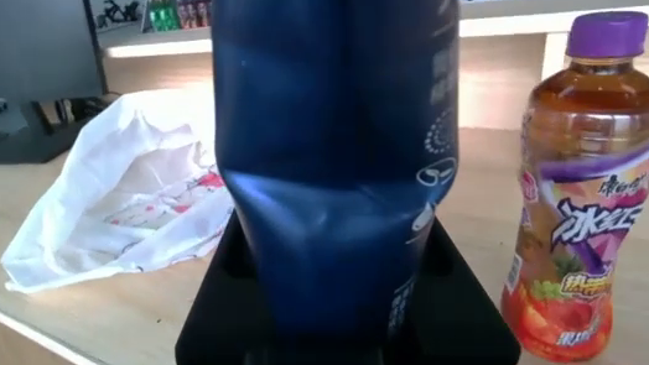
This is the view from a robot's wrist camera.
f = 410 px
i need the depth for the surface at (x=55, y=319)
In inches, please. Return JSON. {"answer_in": 15.1}
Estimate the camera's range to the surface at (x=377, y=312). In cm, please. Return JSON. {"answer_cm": 6.7}
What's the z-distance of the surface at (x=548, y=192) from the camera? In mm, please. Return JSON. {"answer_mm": 226}
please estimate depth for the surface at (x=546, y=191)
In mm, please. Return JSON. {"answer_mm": 227}
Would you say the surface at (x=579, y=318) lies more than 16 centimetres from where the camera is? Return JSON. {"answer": true}
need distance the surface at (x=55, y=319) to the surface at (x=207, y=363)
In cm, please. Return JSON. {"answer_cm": 41.3}
